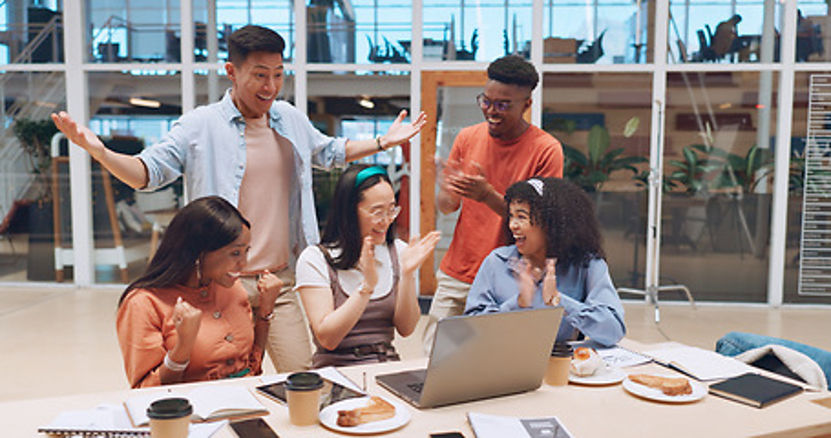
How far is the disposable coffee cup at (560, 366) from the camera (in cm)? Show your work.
Opposite edges: (563, 341), (554, 386)
Physical span ~ 12.3 cm
Apparent span = sqrt((563 - 554)**2 + (386 - 341)**2) = 46 px
Focal length ~ 680 px
Distance = focal length * physical span / apparent span = 680 * 12.3 / 46 = 181.8 cm
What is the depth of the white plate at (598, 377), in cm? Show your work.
Opposite edges: (568, 380), (627, 374)
Physical span ~ 16.1 cm
Apparent span = sqrt((627 - 568)**2 + (380 - 374)**2) = 59 px
Distance = focal length * physical span / apparent span = 680 * 16.1 / 59 = 185.6 cm
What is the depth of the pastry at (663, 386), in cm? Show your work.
Opposite edges: (628, 378), (690, 384)
Physical span ~ 16.3 cm
Apparent span = sqrt((690 - 628)**2 + (384 - 378)**2) = 62 px
Distance = focal length * physical span / apparent span = 680 * 16.3 / 62 = 178.8 cm
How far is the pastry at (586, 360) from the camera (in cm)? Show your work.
Opposite edges: (570, 364), (605, 364)
Physical span ~ 9.5 cm
Apparent span = 605 - 570 = 35 px
Distance = focal length * physical span / apparent span = 680 * 9.5 / 35 = 184.6 cm
